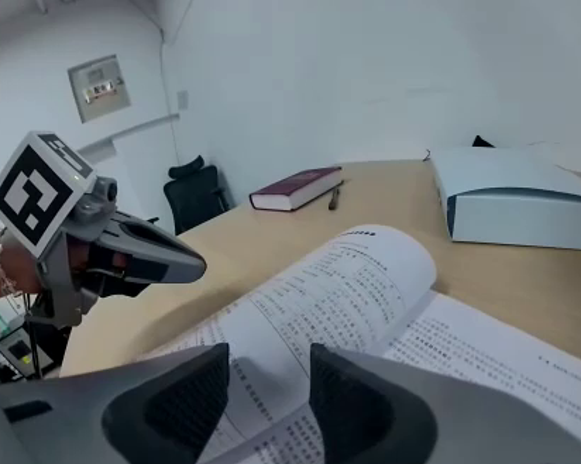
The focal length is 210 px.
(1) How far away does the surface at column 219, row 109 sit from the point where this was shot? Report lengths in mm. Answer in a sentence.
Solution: The surface at column 219, row 109 lies at roughly 1335 millimetres from the camera.
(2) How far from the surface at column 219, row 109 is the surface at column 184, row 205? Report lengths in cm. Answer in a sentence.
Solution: The segment joining the surface at column 184, row 205 and the surface at column 219, row 109 has a length of 82.0 centimetres.
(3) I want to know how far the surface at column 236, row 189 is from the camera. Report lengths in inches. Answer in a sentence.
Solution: The camera is separated from the surface at column 236, row 189 by 67.6 inches.
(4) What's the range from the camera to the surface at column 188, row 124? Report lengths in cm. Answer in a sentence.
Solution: The range from the camera to the surface at column 188, row 124 is 175.6 centimetres.
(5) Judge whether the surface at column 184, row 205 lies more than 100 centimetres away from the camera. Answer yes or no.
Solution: Yes.
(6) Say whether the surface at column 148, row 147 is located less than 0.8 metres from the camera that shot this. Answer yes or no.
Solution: No.
